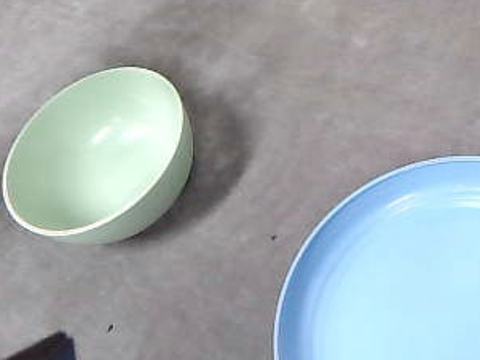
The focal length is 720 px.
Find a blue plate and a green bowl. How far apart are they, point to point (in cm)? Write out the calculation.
Blue plate: at (450, 301), depth ≈ 40.9 cm
Green bowl: at (96, 166), depth ≈ 55.4 cm
Difference in the image plane ≈ 26.2 cm
Depth difference = 55.4 − 40.9 = 14.5 cm
Straight-line distance = √(difference in the image plane² + depth difference²) = √(26.2² + 14.5²) = 29.9 cm
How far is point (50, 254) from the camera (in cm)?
52.1
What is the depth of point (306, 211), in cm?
47.2
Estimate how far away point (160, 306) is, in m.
0.47
